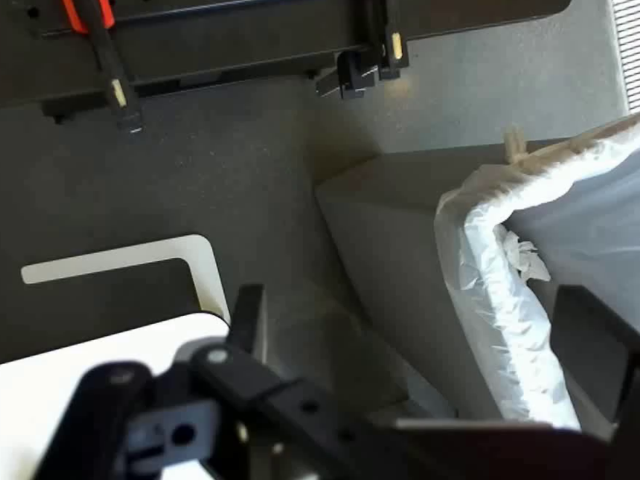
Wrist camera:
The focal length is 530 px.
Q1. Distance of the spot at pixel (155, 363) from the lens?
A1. ~59.6cm

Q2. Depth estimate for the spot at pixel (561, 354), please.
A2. ~15.6cm

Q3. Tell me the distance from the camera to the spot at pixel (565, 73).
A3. ~142.4cm

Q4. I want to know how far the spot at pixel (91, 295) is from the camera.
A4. ~116.6cm

